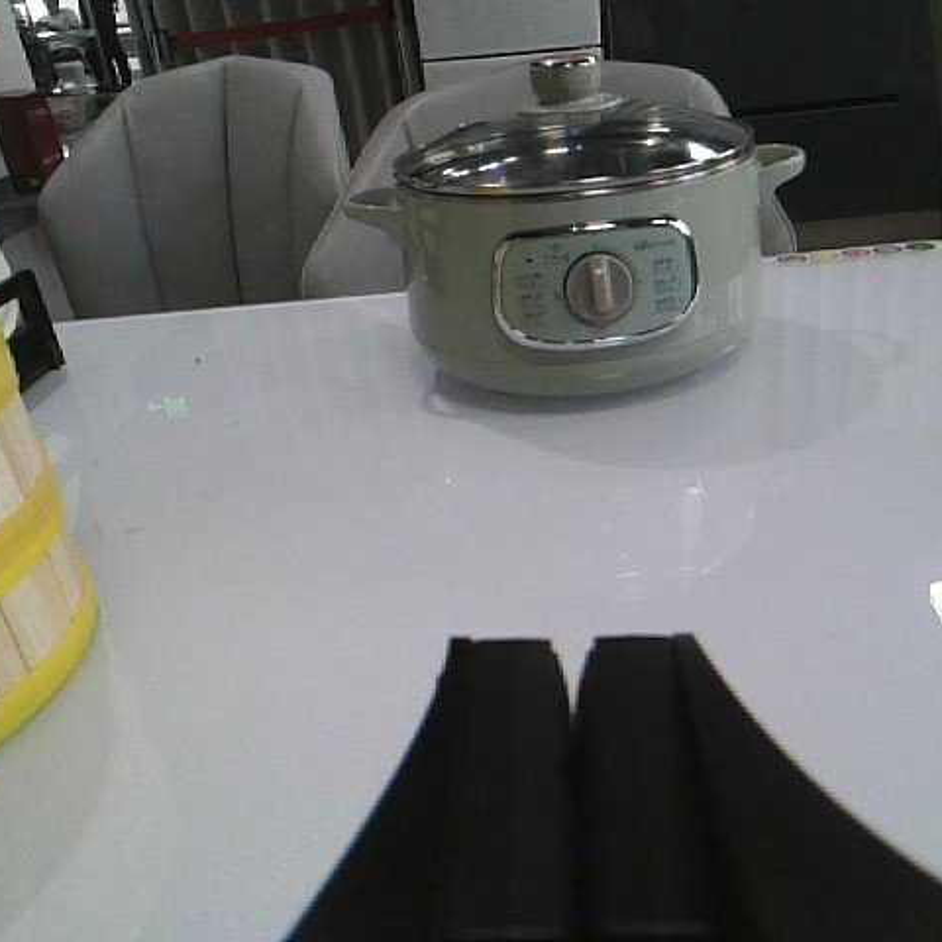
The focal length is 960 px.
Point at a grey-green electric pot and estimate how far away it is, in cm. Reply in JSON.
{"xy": [579, 236], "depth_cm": 54.6}
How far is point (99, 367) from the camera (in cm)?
76.2
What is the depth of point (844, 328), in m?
0.701
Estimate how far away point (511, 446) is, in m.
0.575
